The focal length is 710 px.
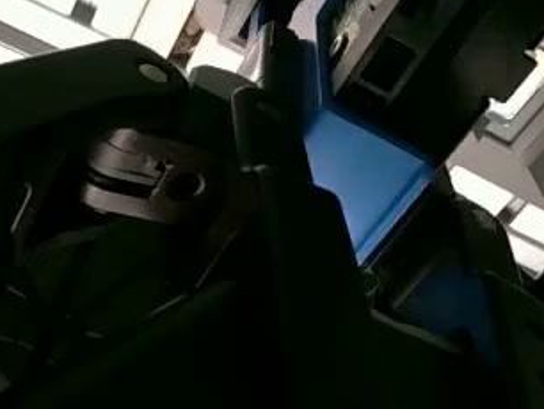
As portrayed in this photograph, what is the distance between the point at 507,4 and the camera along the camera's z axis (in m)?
0.10

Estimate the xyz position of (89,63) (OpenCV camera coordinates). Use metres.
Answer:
(-0.027, -0.021, 0.104)

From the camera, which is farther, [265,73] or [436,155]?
[265,73]

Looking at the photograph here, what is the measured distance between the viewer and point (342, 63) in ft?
0.40

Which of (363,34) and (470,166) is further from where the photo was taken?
(470,166)

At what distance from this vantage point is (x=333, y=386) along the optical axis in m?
0.07

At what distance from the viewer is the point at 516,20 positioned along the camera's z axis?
0.337 ft

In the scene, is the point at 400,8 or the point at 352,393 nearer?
the point at 352,393

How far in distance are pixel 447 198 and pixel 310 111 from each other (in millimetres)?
31

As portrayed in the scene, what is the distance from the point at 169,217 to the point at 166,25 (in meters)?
0.17

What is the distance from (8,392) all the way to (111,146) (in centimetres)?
4.5

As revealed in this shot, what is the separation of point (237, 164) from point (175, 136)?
0.41 inches

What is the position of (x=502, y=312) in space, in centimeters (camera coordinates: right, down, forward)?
(3.1, 1.5, 9.7)

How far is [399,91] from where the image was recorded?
111 millimetres

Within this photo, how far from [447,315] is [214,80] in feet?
0.19

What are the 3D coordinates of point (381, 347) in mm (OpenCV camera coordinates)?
(13, 17, 84)

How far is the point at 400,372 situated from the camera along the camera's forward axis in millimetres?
86

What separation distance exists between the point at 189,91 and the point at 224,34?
14.1cm

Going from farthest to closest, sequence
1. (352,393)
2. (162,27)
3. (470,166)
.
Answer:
(470,166), (162,27), (352,393)

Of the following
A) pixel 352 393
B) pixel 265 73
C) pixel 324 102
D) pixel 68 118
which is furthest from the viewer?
pixel 265 73

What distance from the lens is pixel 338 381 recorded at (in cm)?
7.2

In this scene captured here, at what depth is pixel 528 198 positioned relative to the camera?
29.9 cm

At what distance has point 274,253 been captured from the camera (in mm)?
83
